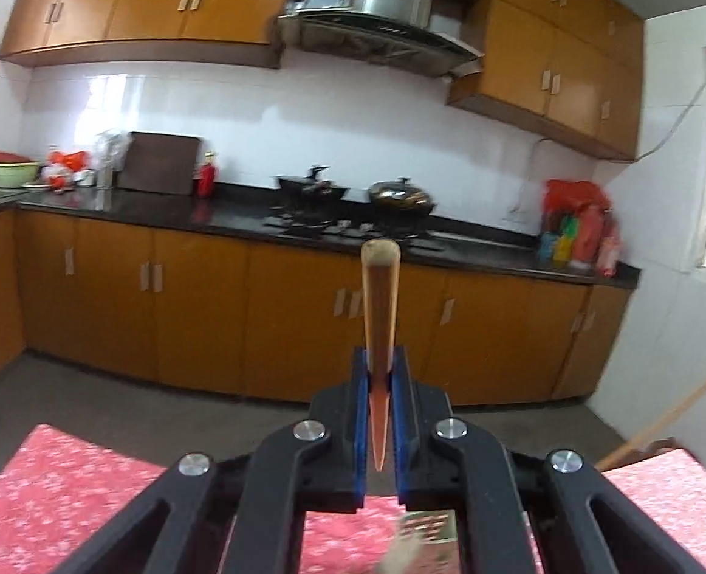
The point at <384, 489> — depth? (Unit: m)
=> The point at <384, 489> sits about 1.211 m away.
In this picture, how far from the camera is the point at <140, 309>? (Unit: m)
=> About 1.321 m.
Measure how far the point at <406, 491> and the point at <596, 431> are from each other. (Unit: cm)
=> Roughly 217.7 cm in a straight line.
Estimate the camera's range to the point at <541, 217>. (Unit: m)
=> The depth is 2.036 m.
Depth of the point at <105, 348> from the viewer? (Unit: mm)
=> Around 1354 mm.
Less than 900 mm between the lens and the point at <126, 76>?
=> no
